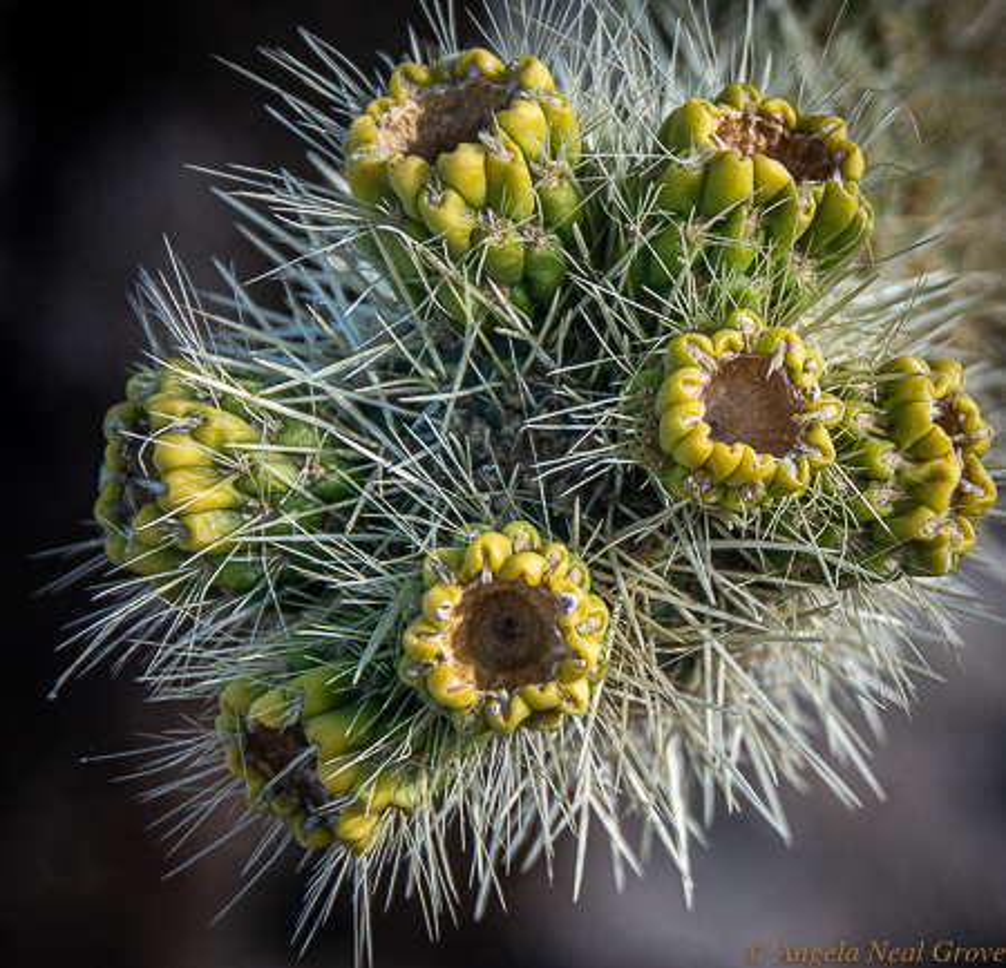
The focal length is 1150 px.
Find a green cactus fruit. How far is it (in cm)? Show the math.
Position in the image: (472, 177)
Edge pixels: (428, 65), (526, 314)
Size in pixels = √((526 − 428)² + (314 − 65)²) = 268 px
Physical size ≈ 2.7 cm
Depth = focal length × physical size ÷ size in pixels = 1150 × 2.7 ÷ 268 = 11.6 cm
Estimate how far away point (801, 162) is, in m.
0.116
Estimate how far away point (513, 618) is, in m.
0.106
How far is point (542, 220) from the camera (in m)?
0.119
